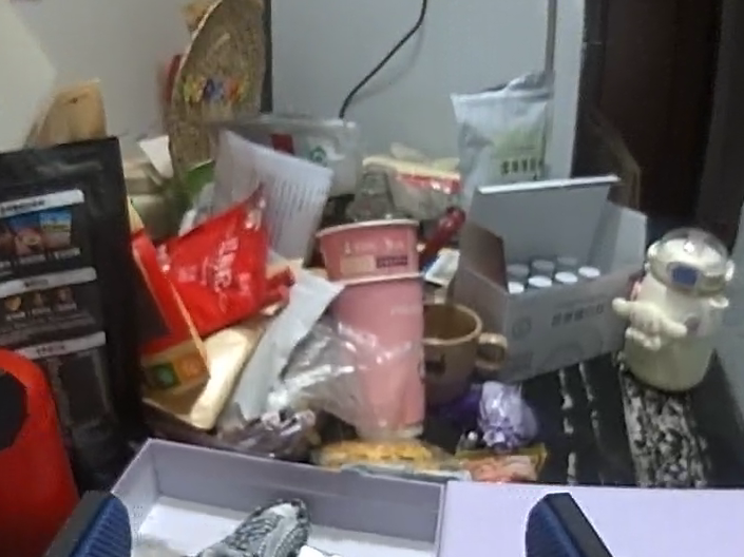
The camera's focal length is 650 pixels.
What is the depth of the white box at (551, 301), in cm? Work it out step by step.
Real size ≈ 19.6 cm
Opposite edges: (542, 181), (557, 367)
Size in pixels = √((557 - 542)² + (367 - 181)²) = 187 px
Depth = focal length × real size / size in pixels = 650 × 19.6 / 187 = 68.1 cm
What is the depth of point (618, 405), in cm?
60.7
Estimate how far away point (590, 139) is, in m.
1.114
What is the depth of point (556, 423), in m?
0.584
